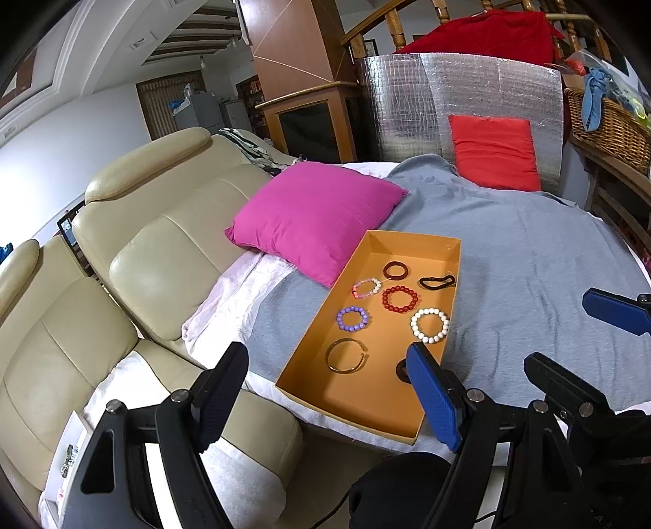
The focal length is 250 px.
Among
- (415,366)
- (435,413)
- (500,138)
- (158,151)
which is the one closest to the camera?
(435,413)

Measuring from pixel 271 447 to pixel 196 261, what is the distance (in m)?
0.48

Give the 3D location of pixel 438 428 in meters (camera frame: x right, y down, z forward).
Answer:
(0.041, 0.054, 0.072)

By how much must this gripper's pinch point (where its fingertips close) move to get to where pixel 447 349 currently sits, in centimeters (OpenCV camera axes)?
(18.6, 7.3, 20.6)

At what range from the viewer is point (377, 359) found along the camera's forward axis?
14.15 inches

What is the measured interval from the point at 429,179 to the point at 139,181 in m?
0.93

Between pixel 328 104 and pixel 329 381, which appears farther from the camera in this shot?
pixel 328 104

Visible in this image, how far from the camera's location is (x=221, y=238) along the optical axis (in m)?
0.65

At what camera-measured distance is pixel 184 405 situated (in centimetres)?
6.8

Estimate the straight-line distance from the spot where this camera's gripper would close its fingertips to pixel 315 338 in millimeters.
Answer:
264

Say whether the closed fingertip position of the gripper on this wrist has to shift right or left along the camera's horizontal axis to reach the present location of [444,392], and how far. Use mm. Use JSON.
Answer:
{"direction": "right", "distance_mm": 42}

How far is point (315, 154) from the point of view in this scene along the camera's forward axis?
1109 mm

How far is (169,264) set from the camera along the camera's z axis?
549 millimetres

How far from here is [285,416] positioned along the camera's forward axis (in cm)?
38.8

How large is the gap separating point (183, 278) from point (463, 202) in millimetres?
825

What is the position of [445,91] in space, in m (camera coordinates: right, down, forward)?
(0.545, -0.849, 0.794)

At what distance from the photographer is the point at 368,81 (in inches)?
35.65

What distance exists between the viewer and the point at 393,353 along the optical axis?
358 millimetres

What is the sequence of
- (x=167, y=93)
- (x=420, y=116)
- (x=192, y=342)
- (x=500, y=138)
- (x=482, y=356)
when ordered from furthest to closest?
(x=167, y=93) > (x=420, y=116) > (x=500, y=138) > (x=192, y=342) > (x=482, y=356)

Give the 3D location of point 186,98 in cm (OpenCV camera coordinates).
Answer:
(-233.4, -305.4, 290.0)

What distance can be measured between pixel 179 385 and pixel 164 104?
15.867 feet

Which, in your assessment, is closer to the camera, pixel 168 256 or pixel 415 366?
pixel 415 366

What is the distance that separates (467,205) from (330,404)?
2.155ft

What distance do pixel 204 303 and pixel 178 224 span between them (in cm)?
23.1

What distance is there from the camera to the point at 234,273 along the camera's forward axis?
2.069 ft

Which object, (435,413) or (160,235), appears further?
(160,235)

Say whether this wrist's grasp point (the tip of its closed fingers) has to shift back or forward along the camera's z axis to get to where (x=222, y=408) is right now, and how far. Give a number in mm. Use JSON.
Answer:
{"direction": "back", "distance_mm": 50}
